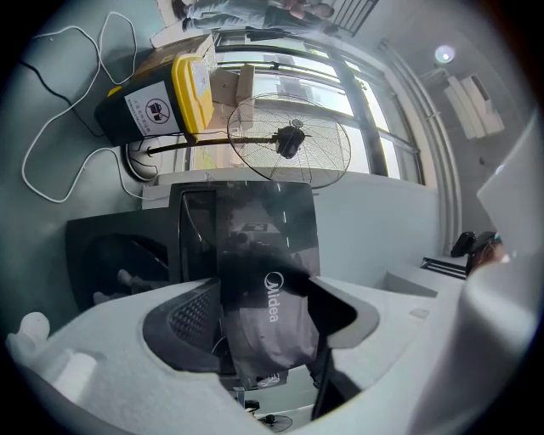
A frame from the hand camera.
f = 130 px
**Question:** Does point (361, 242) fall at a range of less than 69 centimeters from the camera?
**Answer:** no

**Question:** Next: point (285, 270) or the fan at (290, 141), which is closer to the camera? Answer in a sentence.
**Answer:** Checking point (285, 270) against the fan at (290, 141), the one with less depth is point (285, 270).

